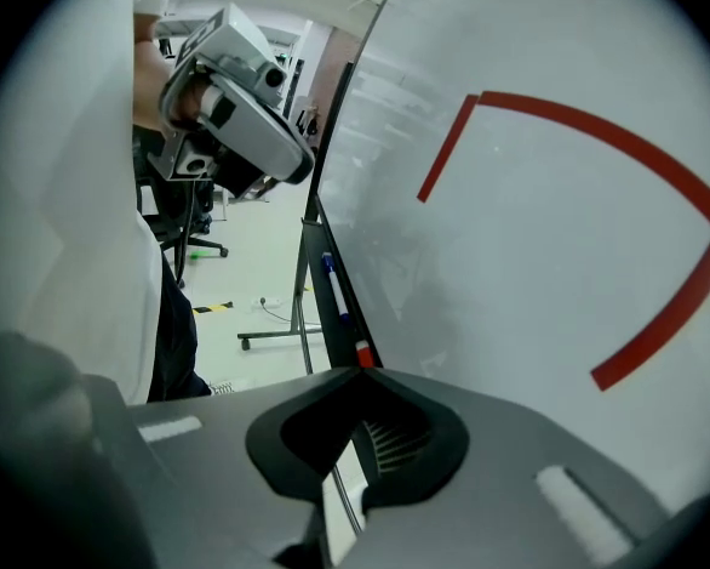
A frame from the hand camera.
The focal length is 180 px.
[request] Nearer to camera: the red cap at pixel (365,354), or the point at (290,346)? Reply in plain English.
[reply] The red cap at pixel (365,354), it seems.
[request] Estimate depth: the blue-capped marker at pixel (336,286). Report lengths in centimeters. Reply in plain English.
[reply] 22.9 centimetres from the camera.
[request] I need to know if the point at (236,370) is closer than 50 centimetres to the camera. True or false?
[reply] false
